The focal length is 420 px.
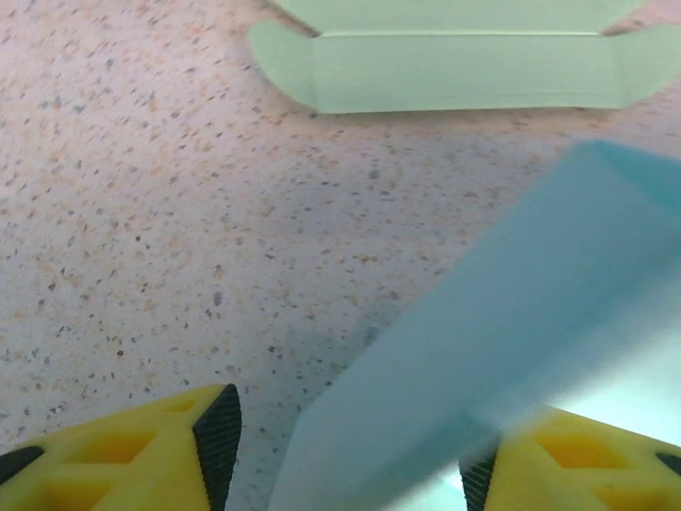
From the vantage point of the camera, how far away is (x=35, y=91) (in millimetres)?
180

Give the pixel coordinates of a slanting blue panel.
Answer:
(511, 319)

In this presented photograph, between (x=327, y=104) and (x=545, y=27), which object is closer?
(x=327, y=104)

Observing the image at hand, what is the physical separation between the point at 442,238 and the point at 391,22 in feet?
0.347

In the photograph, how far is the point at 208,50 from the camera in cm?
19.2

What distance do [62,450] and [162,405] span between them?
1.8 cm

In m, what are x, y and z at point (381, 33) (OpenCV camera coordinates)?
(0.019, -0.103, 0.192)

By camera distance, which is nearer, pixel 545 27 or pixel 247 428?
pixel 247 428

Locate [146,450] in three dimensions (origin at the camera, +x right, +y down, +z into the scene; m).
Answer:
(-0.030, 0.030, 0.063)

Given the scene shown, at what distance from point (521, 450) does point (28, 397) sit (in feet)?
0.555

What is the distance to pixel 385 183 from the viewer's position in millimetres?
184

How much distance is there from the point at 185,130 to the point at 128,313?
3.21 inches

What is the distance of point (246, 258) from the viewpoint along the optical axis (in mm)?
170

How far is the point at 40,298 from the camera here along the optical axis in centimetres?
15.9

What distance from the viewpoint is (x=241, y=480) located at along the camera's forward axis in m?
0.150

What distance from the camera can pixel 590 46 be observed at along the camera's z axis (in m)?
0.201

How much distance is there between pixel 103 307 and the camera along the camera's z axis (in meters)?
0.161

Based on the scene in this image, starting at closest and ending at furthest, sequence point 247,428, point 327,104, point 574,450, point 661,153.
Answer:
point 574,450, point 247,428, point 327,104, point 661,153
